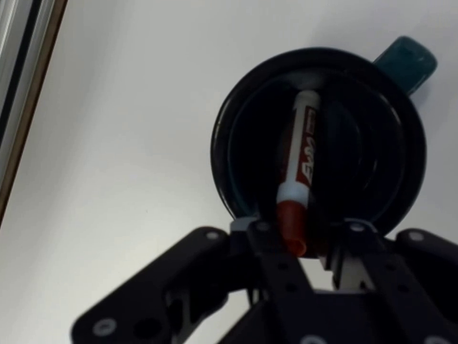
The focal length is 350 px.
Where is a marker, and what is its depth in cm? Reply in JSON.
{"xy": [292, 194], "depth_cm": 17.6}
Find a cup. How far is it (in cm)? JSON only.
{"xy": [370, 155], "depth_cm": 20.3}
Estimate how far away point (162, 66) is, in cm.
28.0
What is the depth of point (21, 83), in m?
0.290
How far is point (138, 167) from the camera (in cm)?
29.1
